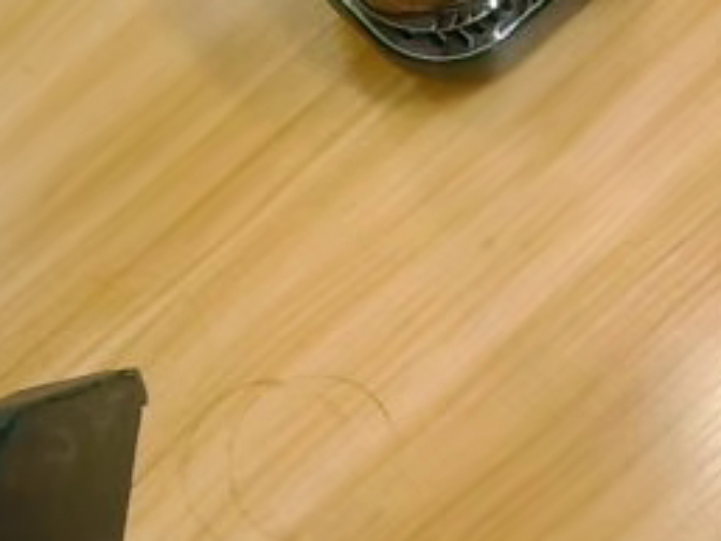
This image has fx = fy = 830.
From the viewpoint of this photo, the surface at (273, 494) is 0.269 meters away.
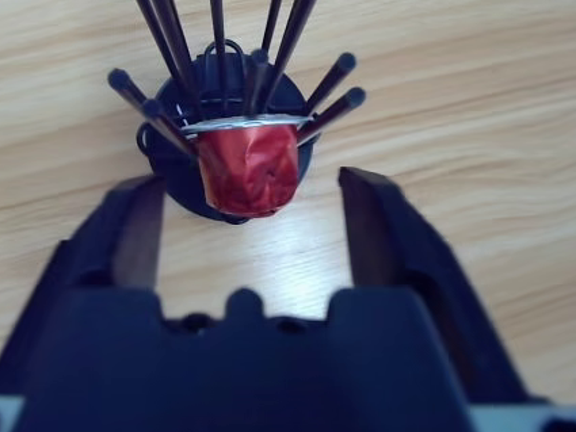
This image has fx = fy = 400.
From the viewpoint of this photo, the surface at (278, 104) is 0.258 meters away.
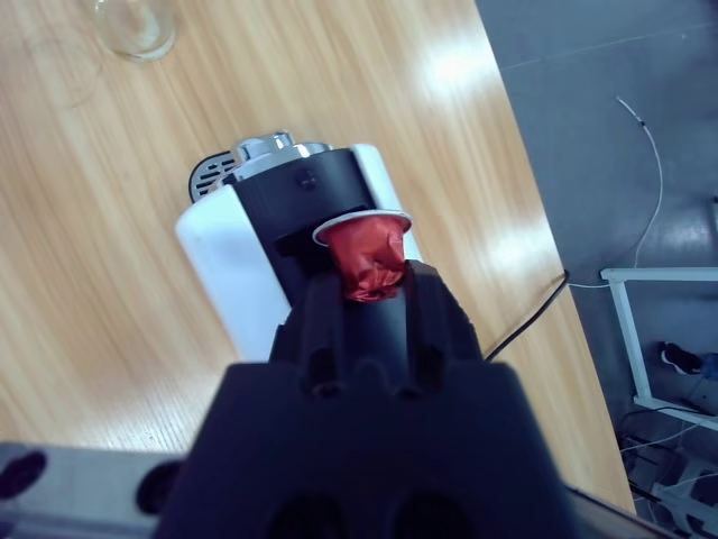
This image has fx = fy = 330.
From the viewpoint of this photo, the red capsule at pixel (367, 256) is 0.114 meters away.
